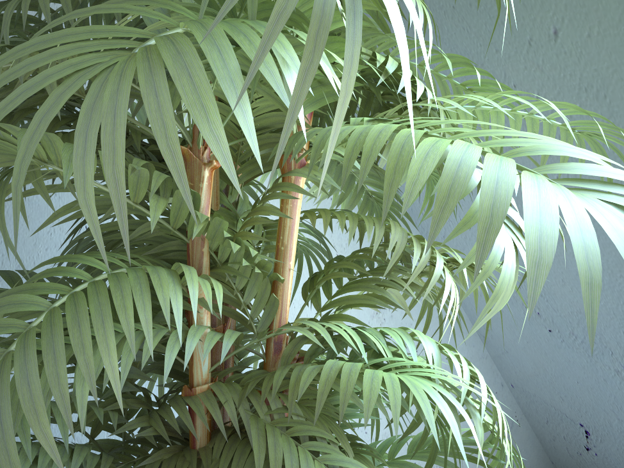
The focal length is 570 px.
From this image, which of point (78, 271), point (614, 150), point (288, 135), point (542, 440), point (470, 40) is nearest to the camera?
point (288, 135)

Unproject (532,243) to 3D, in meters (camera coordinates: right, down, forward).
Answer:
(0.10, 0.00, 0.26)

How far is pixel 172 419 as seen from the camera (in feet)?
1.99

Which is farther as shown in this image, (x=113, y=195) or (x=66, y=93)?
(x=66, y=93)

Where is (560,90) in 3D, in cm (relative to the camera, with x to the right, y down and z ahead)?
(54, -31, 123)

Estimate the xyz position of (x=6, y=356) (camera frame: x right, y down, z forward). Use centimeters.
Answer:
(-23, 9, 42)

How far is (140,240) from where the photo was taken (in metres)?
0.66

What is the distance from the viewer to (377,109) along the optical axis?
0.78 meters

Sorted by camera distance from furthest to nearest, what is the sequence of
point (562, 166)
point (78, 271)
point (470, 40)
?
point (470, 40)
point (78, 271)
point (562, 166)

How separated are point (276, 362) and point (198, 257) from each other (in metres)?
0.15

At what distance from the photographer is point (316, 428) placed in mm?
576

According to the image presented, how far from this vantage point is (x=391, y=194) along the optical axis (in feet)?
1.13

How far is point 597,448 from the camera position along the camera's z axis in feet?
6.76

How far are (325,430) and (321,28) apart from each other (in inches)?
18.7

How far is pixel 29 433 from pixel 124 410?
8.2 inches

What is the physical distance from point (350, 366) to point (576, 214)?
0.94ft

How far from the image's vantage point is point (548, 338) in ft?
6.13

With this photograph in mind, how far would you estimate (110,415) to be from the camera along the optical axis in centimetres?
59

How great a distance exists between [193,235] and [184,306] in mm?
113

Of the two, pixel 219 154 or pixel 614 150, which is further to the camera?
pixel 614 150

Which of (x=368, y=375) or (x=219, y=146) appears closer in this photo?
(x=219, y=146)

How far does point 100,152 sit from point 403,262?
0.51 meters

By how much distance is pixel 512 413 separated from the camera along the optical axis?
233cm
